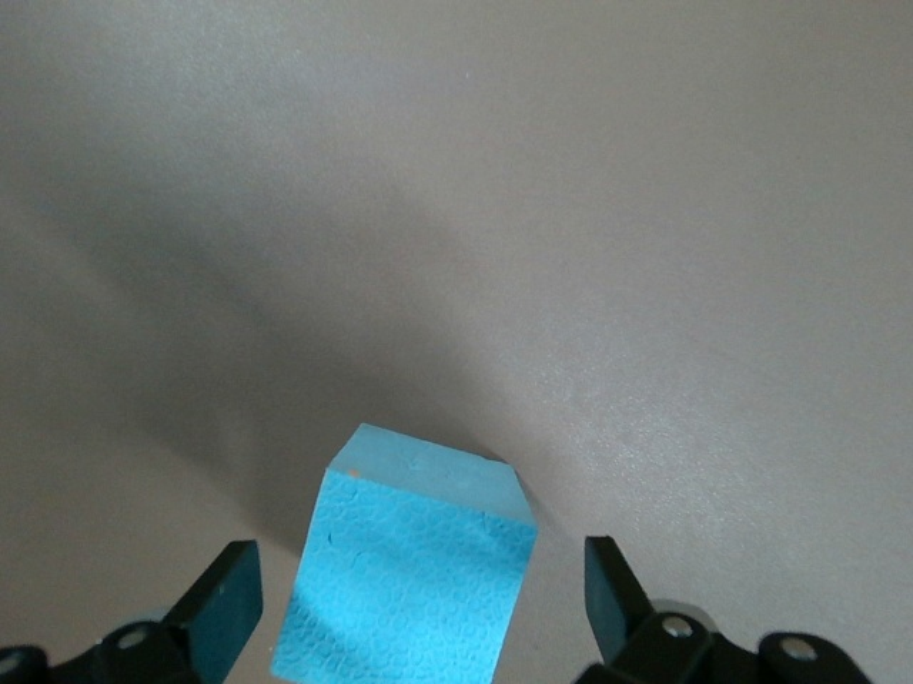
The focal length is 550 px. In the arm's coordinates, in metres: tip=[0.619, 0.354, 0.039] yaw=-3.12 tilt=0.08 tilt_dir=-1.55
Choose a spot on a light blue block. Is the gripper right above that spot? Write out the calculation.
Light blue block: at (422, 533)
Where the gripper would land: (423, 545)
Offset right in the picture ≈ 0.001 m
Offset up in the picture ≈ 0.010 m
Picture right, in the arm's axes = (cos(yaw), sin(yaw)) = (cos(-3.12), sin(-3.12)) = (-1.000, -0.022)
Picture up, in the arm's axes = (-sin(yaw), cos(yaw)) = (0.022, -1.000)
Move = offset right × picture right + offset up × picture up = 0.001 × (-1.000, -0.022) + 0.010 × (0.022, -1.000) = (-0.001, -0.010) m
New position = tip + move = (0.619, 0.354) + (-0.001, -0.010) = (0.618, 0.344) m
Length of the move = √((-0.001)² + (-0.010)²) = 0.010 m
Lined up (within 0.02 m)? 0.010 < 0.02, so yes
